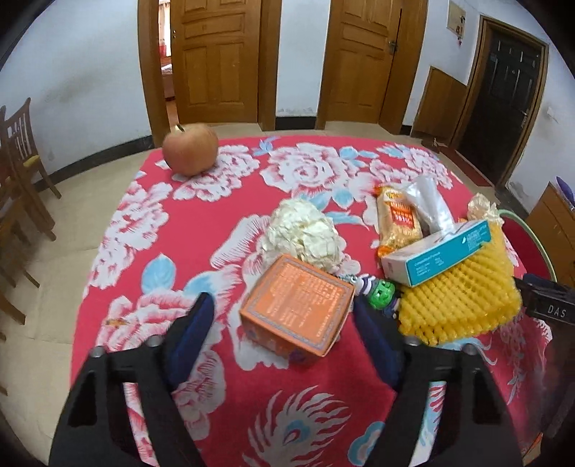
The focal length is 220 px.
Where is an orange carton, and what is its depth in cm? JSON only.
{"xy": [295, 305], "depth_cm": 10.6}
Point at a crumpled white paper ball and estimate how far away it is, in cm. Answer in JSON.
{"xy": [304, 234], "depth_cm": 14.0}
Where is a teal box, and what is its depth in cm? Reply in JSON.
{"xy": [438, 252], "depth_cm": 12.2}
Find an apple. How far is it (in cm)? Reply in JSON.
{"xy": [191, 149], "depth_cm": 21.9}
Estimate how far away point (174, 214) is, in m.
0.208
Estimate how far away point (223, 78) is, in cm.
143.4
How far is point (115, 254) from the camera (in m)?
0.168
